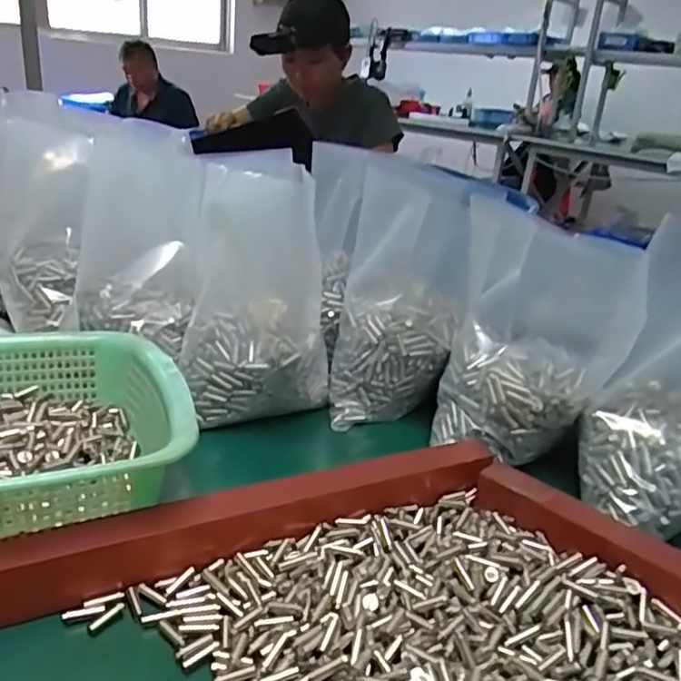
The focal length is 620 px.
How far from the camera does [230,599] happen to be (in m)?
0.354

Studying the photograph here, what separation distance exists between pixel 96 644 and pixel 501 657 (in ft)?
0.710

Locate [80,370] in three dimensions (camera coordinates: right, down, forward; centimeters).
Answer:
(-21.5, 2.4, 51.2)

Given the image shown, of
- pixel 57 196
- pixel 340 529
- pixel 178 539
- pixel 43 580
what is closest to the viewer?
pixel 43 580

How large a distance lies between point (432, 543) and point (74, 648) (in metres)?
0.219

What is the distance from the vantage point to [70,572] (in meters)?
0.335

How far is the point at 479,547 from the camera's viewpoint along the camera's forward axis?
0.396m

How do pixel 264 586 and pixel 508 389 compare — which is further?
pixel 508 389

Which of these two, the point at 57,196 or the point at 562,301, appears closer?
the point at 562,301

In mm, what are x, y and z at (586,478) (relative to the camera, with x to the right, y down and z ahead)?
(180, 102, 455)

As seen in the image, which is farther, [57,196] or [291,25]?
[291,25]

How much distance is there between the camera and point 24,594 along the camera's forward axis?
1.068 ft

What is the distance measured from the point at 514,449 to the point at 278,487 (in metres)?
0.203

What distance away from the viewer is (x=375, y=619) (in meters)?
0.337

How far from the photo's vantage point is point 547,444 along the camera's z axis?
1.621 feet

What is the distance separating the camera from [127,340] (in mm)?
522

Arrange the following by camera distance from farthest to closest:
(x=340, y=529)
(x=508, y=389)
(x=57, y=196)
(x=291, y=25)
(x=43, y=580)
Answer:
(x=291, y=25), (x=57, y=196), (x=508, y=389), (x=340, y=529), (x=43, y=580)

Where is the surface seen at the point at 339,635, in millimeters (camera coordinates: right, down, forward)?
(-1, 153, 321)

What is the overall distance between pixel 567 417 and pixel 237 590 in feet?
0.900

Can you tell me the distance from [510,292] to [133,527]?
12.03 inches

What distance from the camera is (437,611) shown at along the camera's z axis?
34.2 cm

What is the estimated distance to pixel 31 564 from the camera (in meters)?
0.322

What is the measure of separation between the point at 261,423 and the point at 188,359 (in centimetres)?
8.6
